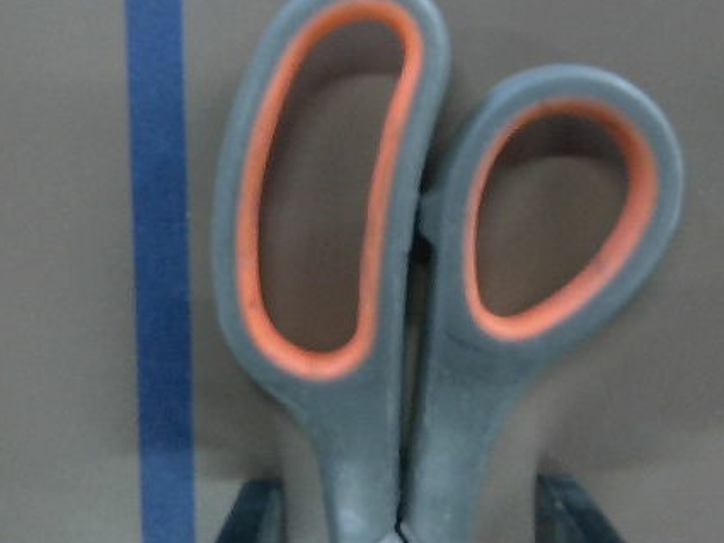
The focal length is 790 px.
Input: To point directly at the handle at [341, 390], which way does the arm need to shift in the wrist camera view, upward or downward?
Output: up
Input: Measure the sideways offset of the handle at [341, 390] from the jaws.
Output: left: 0.013 m
Input: Camera-to-scissors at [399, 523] range?
Output: 0.143 m
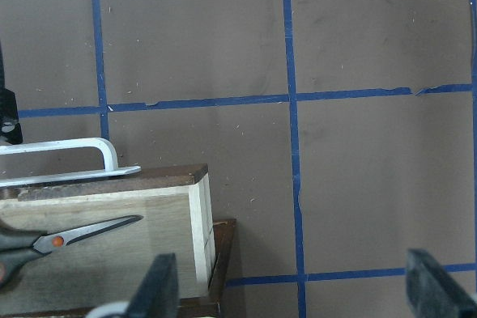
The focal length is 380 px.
Input: Measure the sideways offset of the scissors at [22, 247] from the jaws.
Output: left: 0.226 m
Input: Camera-to-scissors at [22, 247] range?
Output: 0.334 m
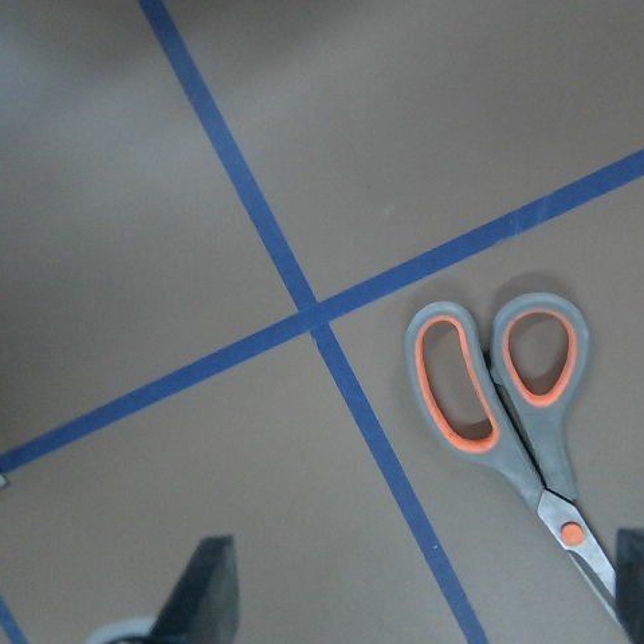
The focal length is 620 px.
Input: Measure the sideways offset of the scissors from the jaws.
Output: right: 0.054 m
Input: Camera-to-scissors range?
Output: 0.281 m
